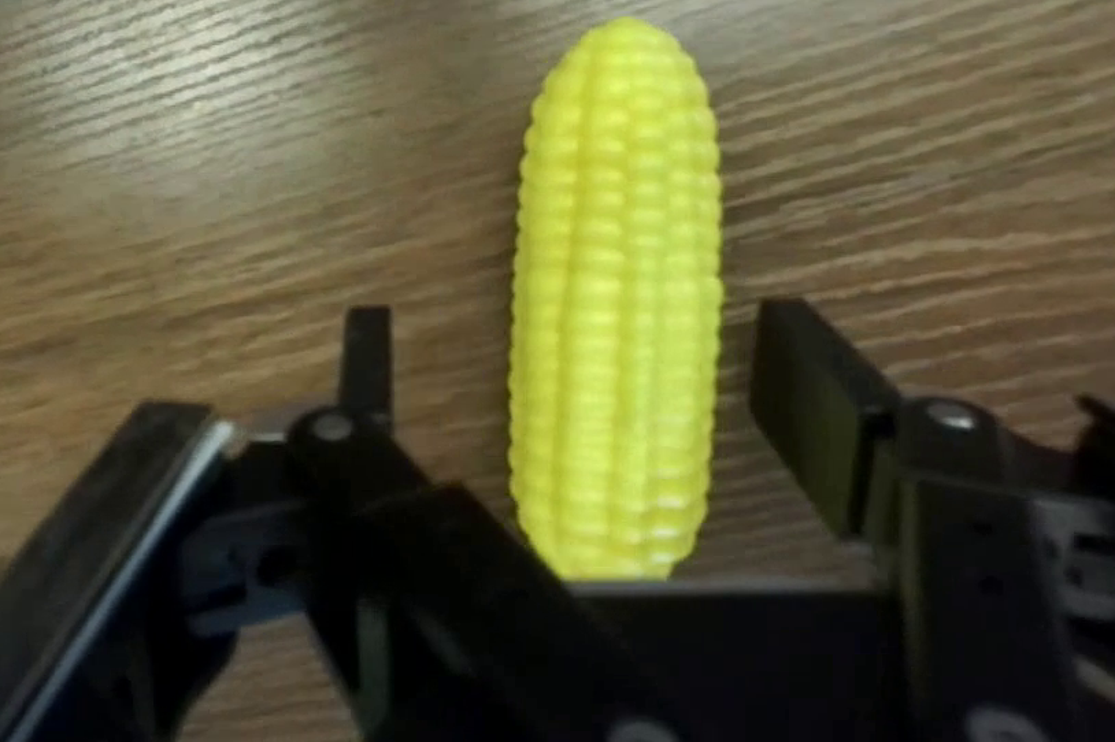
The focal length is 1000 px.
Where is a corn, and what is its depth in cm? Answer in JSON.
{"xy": [617, 290], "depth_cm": 17.1}
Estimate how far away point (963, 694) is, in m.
0.072
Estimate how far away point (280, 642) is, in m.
0.210
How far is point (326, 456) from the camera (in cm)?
11.7
